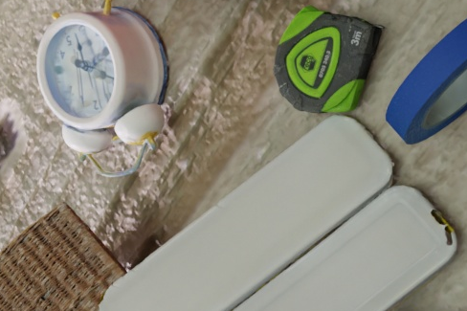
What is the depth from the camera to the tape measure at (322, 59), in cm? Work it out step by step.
Edge pixels: (338, 14), (306, 112)
Actual size parallel to the image plane ≈ 6.5 cm
Size in the image = √((338 − 306)² + (112 − 14)²) = 103 px
Focal length ≈ 880 px
Distance from the camera = focal length × actual size ÷ size in the image = 880 × 6.5 ÷ 103 = 55.5 cm
